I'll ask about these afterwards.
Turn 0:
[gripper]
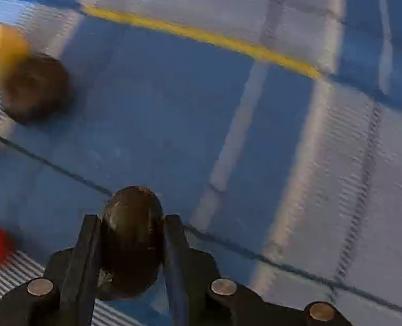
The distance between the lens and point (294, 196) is 16.2 cm.
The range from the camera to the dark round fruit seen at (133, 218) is 11.3 cm.
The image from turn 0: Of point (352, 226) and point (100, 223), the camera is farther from point (352, 226).
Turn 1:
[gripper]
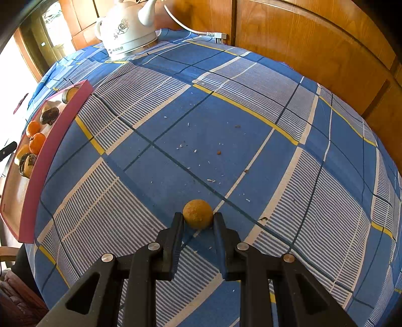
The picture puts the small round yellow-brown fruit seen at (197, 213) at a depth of 11.2 cm.
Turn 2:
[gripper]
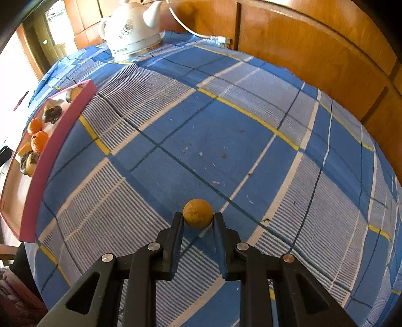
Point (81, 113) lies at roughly 19.6 cm from the camera.
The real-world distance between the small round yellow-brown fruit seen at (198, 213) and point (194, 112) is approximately 13.1 cm.
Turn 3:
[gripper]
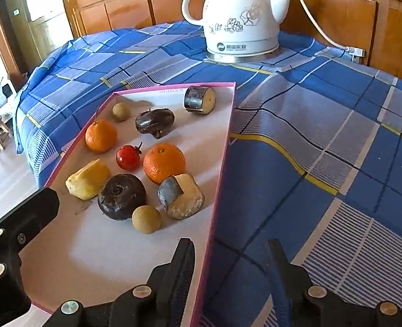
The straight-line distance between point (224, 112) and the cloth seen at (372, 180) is 19.5 cm.
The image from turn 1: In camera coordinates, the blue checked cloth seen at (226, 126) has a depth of 16.6 cm.
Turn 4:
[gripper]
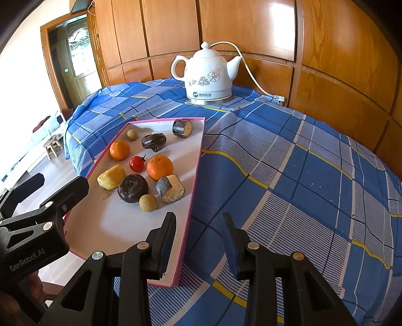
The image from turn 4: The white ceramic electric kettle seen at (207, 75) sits 36.0 cm from the camera.
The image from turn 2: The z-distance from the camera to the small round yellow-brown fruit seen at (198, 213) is 11.2 cm.
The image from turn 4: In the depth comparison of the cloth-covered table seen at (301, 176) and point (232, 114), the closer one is the cloth-covered table seen at (301, 176).
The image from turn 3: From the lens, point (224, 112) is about 30.8 cm away.
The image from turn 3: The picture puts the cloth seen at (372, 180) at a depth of 20.6 cm.
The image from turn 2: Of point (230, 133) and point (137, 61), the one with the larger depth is point (137, 61).
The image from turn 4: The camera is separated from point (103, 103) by 62.8 cm.
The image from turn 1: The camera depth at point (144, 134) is 16.5 cm.
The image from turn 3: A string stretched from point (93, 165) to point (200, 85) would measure 17.1 cm.
